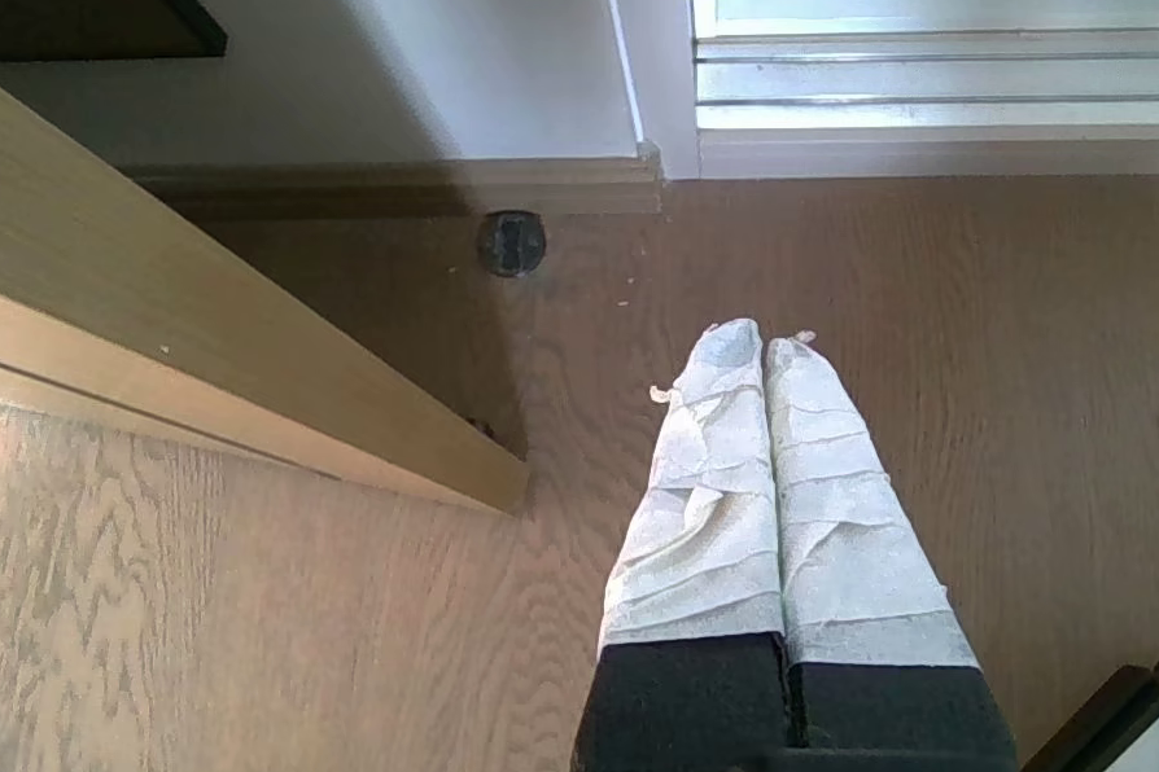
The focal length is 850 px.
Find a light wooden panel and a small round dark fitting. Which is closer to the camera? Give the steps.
Light wooden panel: at (143, 327), depth ≈ 24.7 cm
Small round dark fitting: at (514, 241), depth ≈ 76.2 cm
Compare the depths: 24.7 < 76.2
Closer to the camera: light wooden panel
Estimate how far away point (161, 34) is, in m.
0.520
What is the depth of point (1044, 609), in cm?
66.5
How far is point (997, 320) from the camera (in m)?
0.727
